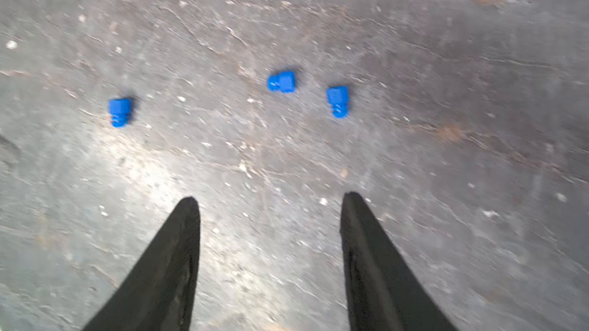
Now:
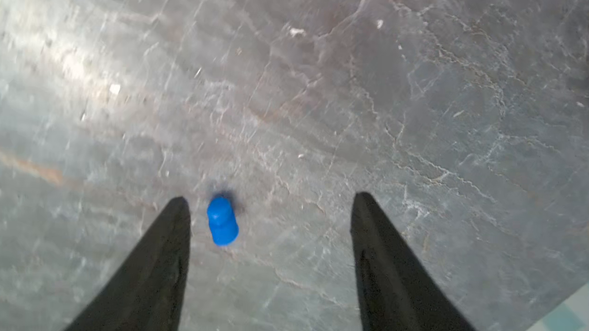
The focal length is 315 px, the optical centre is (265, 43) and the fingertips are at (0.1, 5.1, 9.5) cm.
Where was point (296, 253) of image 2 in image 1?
out of view
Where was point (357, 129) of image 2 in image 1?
[587, 306]
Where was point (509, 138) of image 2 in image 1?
out of view
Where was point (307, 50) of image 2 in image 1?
[505, 228]
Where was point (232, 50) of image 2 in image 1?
[444, 235]
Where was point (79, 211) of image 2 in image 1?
out of view
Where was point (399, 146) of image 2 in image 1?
out of view
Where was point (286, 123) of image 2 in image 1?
[511, 302]
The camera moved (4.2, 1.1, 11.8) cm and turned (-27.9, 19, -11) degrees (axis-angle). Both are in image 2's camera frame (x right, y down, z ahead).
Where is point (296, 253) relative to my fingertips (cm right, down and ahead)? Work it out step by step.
In image 1: out of view, so can't triangulate
Depth by eye: about 21.4 cm
Right of the camera: about 2.1 cm
Down from the camera: about 13.3 cm
From the fingertips = (right, down, depth) - fingertips = (2.1, 13.3, 21.4) - (0.1, 5.1, 9.5) = (2.0, 8.2, 11.9) cm
Between the fingers? no
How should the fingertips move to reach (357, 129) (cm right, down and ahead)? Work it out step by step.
In image 1: (587, 306)
Lens distortion: small, but non-square pixels can throw off triangulation
Depth by eye: about 19.3 cm
Right of the camera: about 5.6 cm
Down from the camera: about 4.9 cm
From the fingertips = (right, down, depth) - fingertips = (5.6, 4.9, 19.3) - (0.1, 5.1, 9.5) = (5.5, -0.2, 9.8) cm
Between the fingers? no
